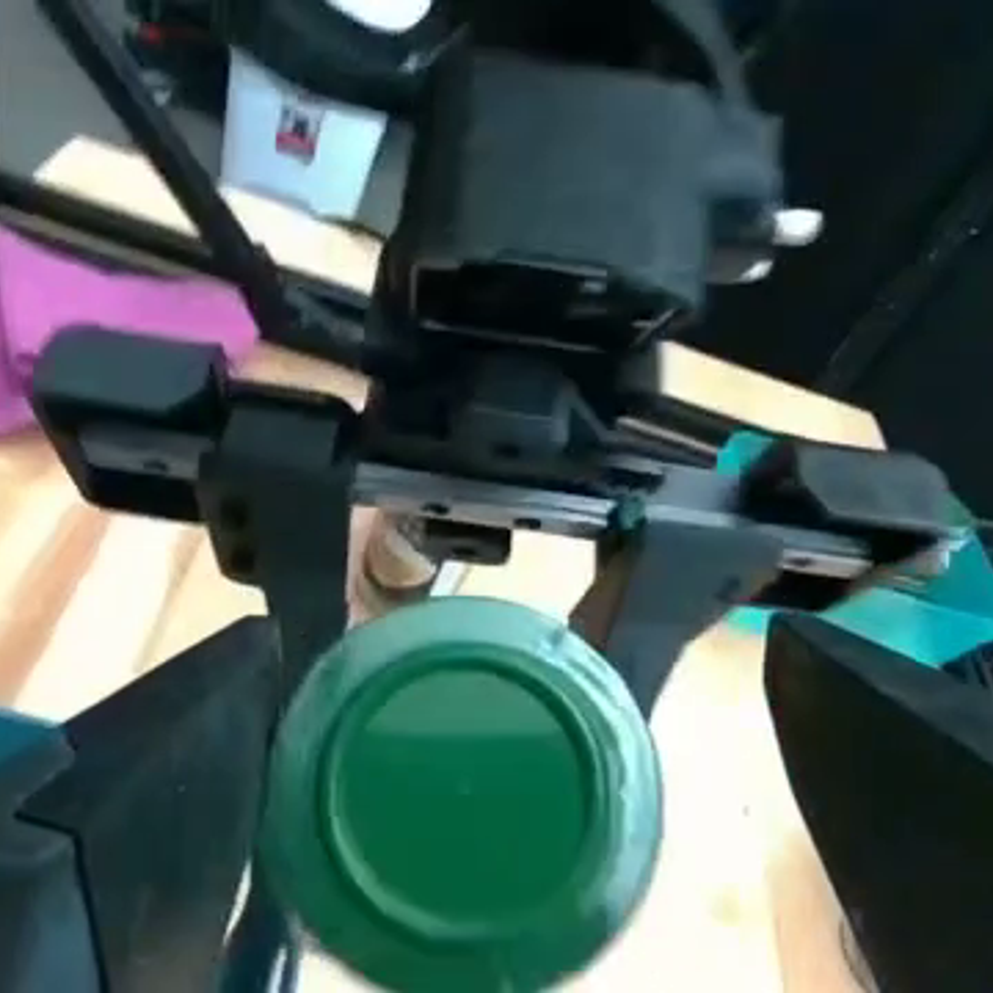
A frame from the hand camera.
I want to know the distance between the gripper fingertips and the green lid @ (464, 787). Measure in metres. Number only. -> 0.017
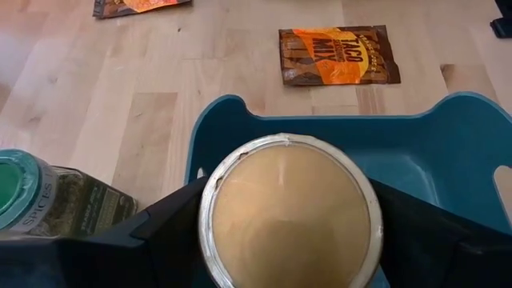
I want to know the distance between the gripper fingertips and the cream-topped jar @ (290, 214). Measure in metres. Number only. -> 0.028
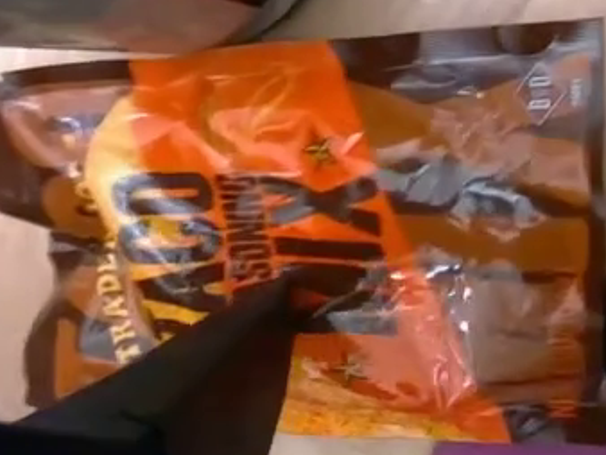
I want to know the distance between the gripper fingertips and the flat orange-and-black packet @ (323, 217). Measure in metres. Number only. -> 0.028
